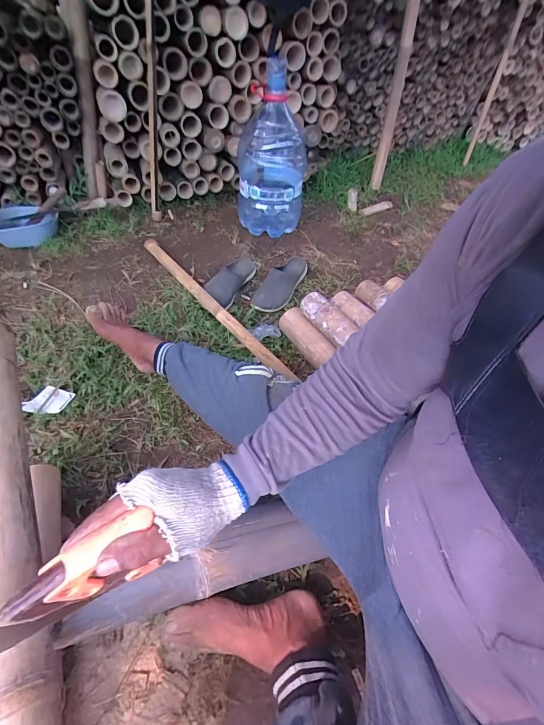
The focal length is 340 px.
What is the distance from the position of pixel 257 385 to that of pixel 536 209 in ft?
1.533

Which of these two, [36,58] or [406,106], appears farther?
[406,106]

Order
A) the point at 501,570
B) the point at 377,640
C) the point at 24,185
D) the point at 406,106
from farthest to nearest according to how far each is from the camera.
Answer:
1. the point at 406,106
2. the point at 24,185
3. the point at 377,640
4. the point at 501,570

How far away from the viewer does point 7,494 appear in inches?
16.97

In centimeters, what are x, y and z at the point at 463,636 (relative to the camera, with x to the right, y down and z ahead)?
(14.6, 20.9, 26.2)

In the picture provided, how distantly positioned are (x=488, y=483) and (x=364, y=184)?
1.871 meters

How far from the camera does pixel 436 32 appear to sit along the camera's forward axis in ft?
6.032

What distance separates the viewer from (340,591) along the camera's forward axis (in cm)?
56.3

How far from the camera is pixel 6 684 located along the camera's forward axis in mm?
315

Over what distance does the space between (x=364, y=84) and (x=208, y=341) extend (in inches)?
66.91

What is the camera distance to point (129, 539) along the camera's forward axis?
0.933 feet

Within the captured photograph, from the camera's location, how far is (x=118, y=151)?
1.323 m

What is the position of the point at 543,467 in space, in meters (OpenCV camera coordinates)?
(0.134, 0.052, 0.171)

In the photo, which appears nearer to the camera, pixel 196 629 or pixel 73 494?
pixel 196 629

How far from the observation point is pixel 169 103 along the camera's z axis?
132.0 cm

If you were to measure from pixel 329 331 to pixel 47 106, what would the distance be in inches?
51.68

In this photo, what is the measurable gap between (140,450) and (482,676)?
0.625 meters

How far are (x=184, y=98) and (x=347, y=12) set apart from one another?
2.810ft

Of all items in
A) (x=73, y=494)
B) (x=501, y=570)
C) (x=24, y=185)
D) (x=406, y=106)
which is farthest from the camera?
(x=406, y=106)

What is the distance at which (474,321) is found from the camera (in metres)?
0.242

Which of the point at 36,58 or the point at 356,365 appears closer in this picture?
the point at 356,365

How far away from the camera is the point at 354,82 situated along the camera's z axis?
5.849 ft

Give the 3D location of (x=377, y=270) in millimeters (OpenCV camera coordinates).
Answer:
(409, -356, 1330)
